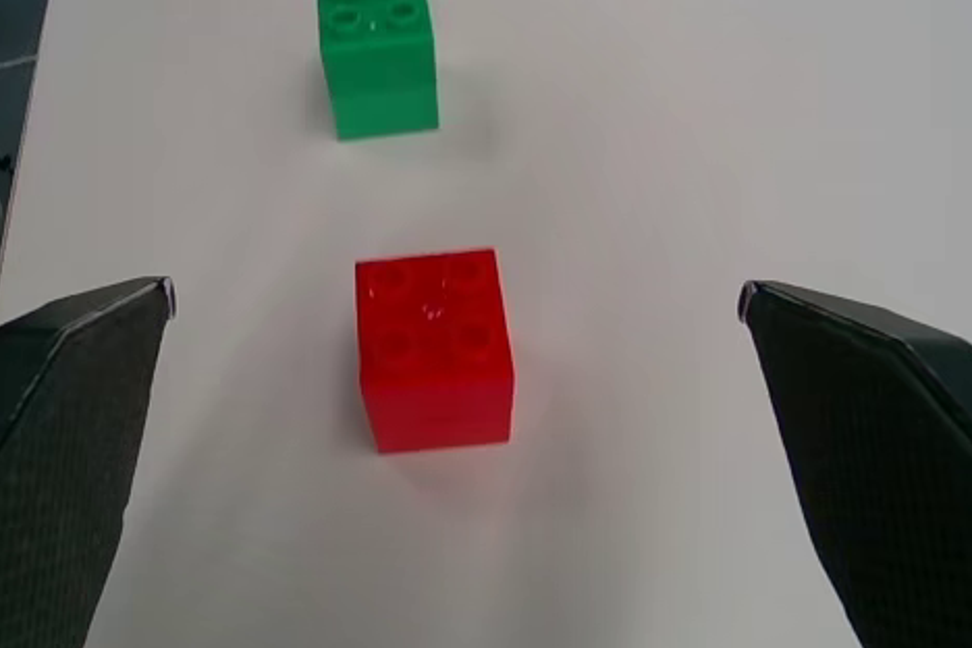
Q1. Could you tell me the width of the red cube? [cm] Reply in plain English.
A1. The red cube measures 2.8 cm across.

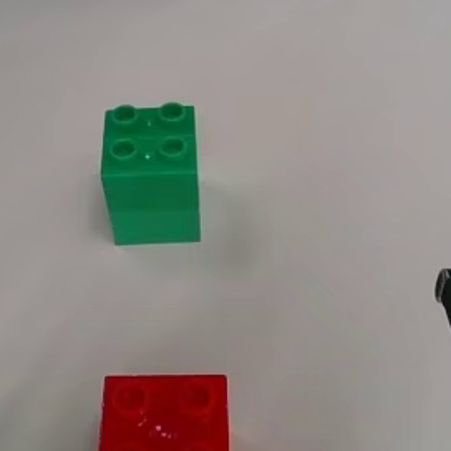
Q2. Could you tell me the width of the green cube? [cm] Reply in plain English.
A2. The green cube measures 2.7 cm across.

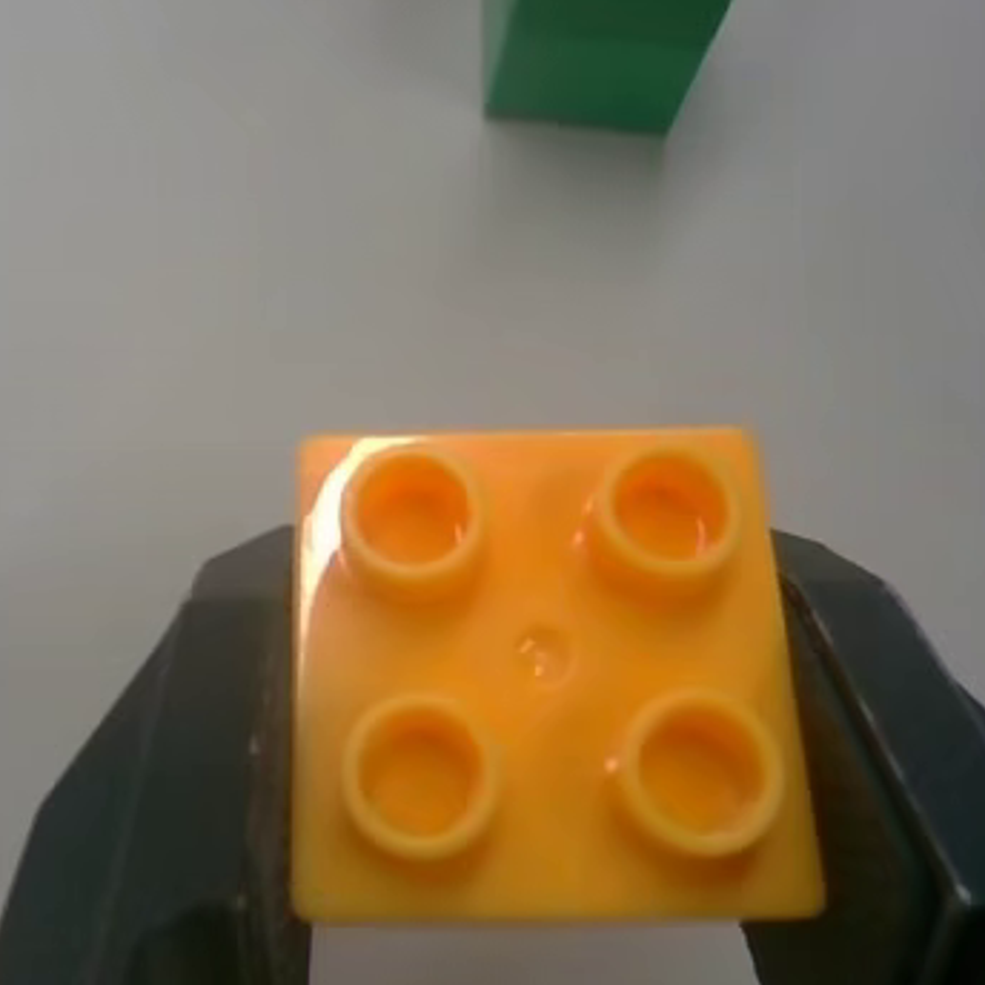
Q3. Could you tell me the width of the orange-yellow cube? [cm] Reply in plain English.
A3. The orange-yellow cube measures 3.2 cm across.

